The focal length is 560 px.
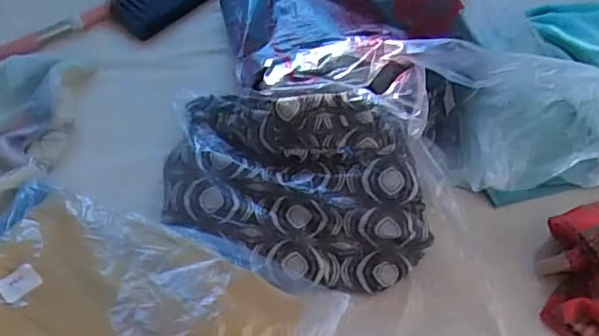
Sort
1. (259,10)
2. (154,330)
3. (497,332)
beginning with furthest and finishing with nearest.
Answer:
(259,10) → (497,332) → (154,330)

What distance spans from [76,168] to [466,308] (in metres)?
0.474

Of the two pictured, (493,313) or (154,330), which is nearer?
(154,330)

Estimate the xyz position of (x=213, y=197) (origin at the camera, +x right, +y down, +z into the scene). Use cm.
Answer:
(-9.3, 3.2, 61.1)

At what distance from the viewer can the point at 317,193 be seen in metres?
0.600

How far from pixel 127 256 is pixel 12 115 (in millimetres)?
273

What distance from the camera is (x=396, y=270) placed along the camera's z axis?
23.36 inches

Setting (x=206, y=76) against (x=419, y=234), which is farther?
(x=206, y=76)

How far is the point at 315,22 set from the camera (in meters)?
0.727

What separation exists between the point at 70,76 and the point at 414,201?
0.473 metres

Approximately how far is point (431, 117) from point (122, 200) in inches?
14.41

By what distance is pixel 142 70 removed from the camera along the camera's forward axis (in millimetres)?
771

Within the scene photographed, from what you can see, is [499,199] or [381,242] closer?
[381,242]

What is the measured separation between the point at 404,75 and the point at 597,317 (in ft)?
1.052

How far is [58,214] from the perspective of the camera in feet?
1.891

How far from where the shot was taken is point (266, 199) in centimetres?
60.6

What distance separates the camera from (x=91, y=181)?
669mm

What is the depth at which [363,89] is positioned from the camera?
0.597m

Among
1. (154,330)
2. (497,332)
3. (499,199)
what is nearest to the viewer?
(154,330)

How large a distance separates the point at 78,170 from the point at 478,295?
0.478 m

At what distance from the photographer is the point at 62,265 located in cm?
54.0

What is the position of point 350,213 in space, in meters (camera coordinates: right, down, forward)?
(0.054, 0.048, 0.591)

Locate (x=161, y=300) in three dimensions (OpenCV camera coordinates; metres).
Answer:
(-0.128, 0.122, 0.518)
